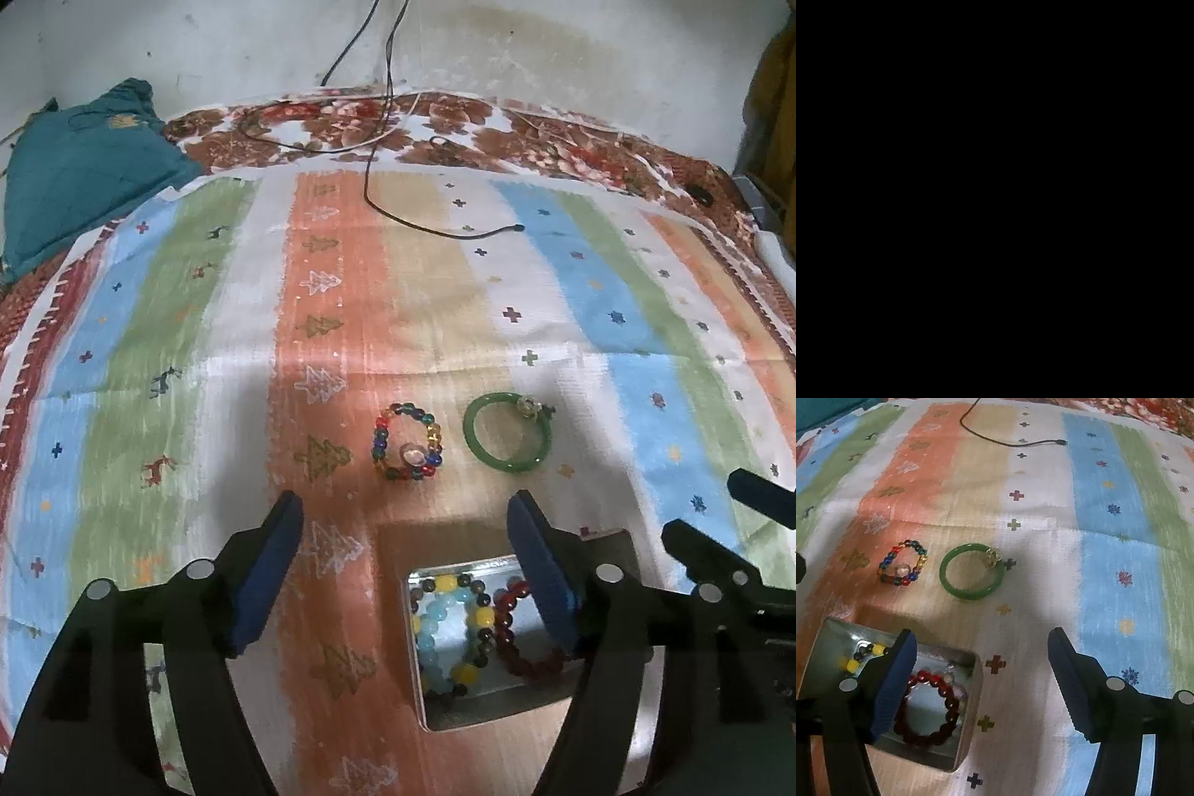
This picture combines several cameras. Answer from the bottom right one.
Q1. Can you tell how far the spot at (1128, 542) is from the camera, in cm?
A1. About 29.7 centimeters

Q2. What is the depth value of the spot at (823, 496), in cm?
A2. About 34.0 centimeters

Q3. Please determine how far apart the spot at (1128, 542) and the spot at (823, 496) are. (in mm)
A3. About 476 millimeters

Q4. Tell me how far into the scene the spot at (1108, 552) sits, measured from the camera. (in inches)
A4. About 11.4 inches

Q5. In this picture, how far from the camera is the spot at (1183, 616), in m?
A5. About 0.255 meters

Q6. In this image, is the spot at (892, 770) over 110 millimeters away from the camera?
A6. Yes

